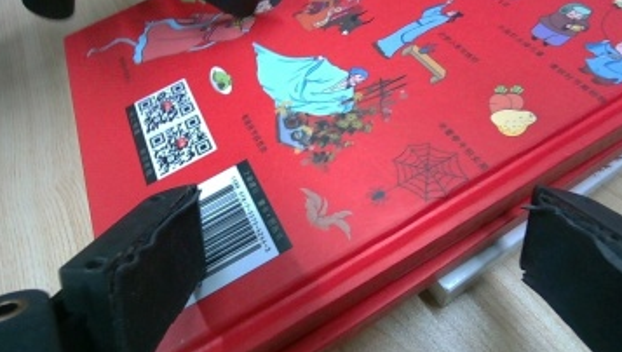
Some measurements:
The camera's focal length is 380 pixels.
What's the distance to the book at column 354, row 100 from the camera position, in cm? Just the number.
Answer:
12.2
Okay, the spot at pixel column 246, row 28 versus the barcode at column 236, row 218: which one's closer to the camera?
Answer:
barcode at column 236, row 218
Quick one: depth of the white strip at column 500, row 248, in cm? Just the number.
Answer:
10.9
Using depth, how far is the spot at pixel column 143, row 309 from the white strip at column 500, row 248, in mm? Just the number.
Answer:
96
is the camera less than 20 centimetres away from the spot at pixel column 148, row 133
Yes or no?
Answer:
Yes
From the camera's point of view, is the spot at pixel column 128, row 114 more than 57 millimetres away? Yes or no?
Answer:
Yes
